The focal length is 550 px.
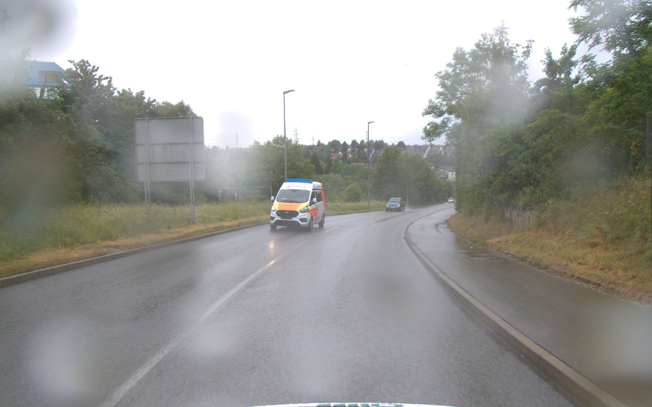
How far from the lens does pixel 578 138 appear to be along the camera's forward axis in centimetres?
1698

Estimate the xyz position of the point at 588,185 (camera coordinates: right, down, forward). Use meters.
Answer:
(7.11, -0.39, 15.17)

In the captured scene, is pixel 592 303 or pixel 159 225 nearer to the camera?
pixel 592 303

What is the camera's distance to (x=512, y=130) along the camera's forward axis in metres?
20.3

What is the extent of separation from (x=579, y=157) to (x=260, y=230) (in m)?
13.7

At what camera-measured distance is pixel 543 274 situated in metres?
10.7

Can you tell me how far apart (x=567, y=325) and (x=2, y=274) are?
8.65 meters

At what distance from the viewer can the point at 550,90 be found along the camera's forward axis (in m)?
21.2

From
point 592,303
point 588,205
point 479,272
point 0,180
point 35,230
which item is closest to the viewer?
point 592,303

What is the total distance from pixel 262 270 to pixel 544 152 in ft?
35.3

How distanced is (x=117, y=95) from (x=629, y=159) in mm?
44058

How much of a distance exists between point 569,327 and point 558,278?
4.18 meters

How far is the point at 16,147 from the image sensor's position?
29.9m

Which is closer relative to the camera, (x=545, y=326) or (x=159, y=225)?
(x=545, y=326)

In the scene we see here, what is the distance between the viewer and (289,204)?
26216 mm

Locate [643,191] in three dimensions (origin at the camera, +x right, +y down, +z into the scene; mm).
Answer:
(6549, -182, 11501)

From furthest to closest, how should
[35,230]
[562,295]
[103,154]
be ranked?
1. [103,154]
2. [35,230]
3. [562,295]

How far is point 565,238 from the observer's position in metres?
13.2

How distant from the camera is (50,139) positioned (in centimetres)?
3679

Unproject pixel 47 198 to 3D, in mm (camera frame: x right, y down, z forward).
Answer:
(-15953, -88, 30804)

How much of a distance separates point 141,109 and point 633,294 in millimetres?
40547

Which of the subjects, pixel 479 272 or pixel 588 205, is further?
pixel 588 205

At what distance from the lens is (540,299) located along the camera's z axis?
26.2 ft
